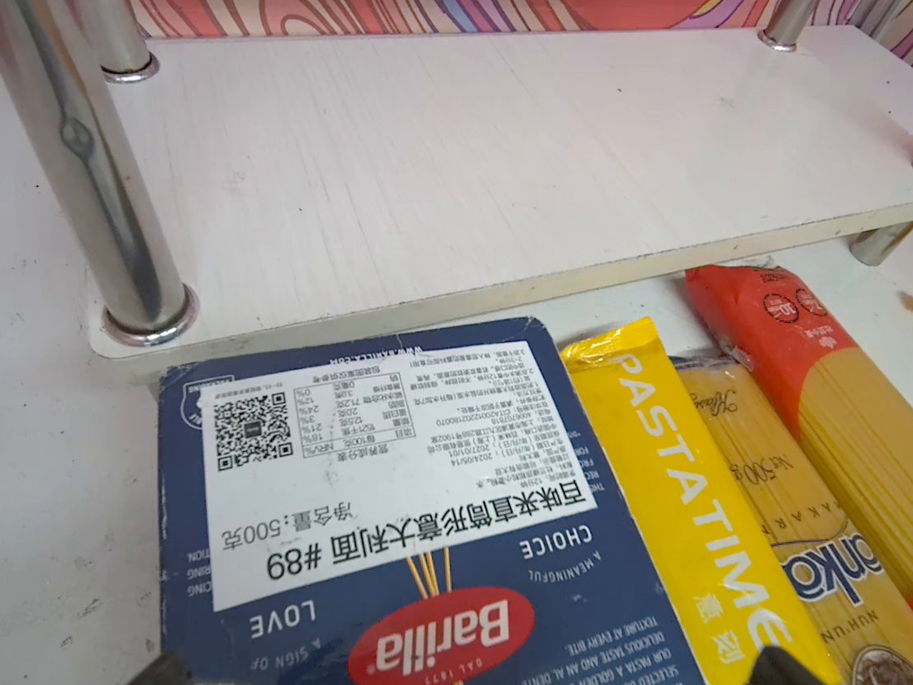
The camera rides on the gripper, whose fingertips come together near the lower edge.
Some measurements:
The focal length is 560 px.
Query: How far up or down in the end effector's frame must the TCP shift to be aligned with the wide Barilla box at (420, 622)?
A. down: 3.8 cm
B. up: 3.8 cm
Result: A
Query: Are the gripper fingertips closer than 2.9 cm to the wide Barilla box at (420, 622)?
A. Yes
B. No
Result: B
